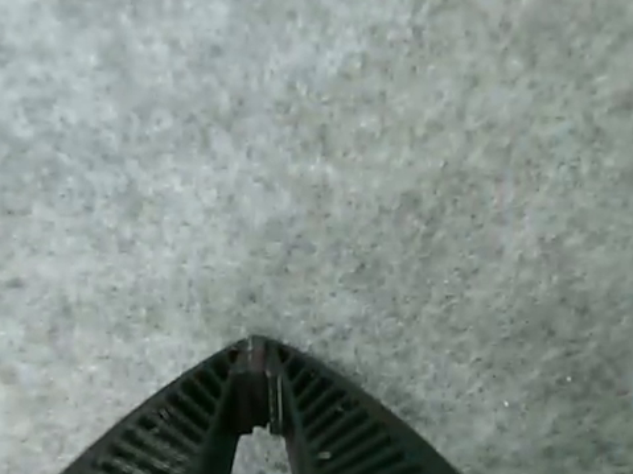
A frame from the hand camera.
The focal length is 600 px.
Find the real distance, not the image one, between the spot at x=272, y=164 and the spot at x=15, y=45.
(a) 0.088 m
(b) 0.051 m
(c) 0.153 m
b
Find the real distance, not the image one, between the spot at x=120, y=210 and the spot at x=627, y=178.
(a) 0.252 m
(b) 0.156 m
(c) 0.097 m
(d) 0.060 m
c
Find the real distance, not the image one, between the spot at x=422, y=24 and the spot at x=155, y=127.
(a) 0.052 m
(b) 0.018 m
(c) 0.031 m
a
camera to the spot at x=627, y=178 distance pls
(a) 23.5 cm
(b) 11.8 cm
b
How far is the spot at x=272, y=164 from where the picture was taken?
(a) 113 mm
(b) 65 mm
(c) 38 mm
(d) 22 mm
a
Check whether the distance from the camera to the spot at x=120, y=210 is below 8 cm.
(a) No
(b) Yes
a
